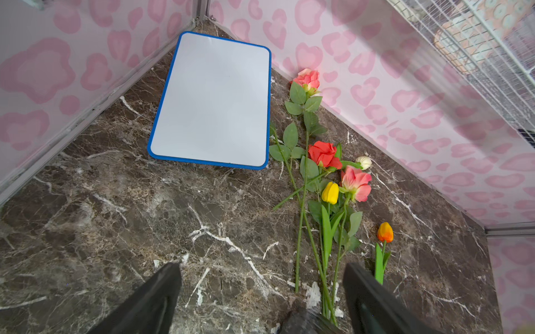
Q1. side-to-side offset of the yellow tulip at (329, 195) from fingertips
A1. Right by 14.8 cm.

Q2. side-to-side offset of the blue-framed whiteboard at (210, 128) from fingertips
A2. Left by 9.5 cm.

